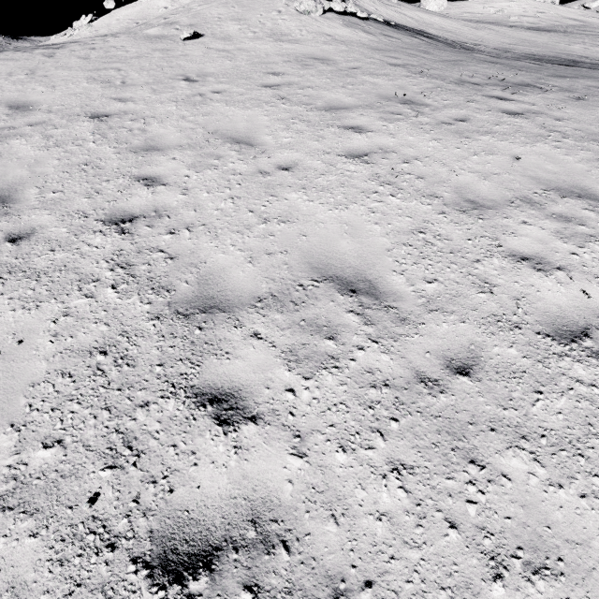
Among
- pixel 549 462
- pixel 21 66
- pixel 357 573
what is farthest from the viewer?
pixel 21 66

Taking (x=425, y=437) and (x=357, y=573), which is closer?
(x=357, y=573)

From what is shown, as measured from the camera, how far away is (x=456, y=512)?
87.7 inches

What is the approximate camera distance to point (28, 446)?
250cm

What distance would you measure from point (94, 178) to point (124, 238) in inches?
74.5

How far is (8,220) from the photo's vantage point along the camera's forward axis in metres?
4.39

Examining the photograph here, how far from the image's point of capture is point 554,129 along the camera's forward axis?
6.09 m

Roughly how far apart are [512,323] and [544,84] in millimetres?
9413

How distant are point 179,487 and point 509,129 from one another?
804 cm

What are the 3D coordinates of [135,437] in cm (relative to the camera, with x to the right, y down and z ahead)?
(-140, 117, 255)

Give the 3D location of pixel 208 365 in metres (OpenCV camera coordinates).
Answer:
(-0.90, 0.65, 2.96)

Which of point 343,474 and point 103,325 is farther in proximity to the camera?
point 103,325

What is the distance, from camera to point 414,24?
2005 cm

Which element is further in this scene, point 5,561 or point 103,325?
point 103,325

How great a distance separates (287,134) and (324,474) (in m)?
6.00

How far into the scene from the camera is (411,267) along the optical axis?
3791 mm

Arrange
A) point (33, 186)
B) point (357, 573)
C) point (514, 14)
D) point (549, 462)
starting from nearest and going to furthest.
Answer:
point (357, 573) < point (549, 462) < point (33, 186) < point (514, 14)

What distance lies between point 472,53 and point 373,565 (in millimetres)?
16096

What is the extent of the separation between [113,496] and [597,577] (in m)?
3.45

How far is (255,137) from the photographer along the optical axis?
6000mm

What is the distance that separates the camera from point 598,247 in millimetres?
4004

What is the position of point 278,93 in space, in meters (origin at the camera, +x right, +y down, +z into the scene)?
(-0.53, -5.16, 7.49)

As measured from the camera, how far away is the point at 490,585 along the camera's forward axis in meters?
1.98
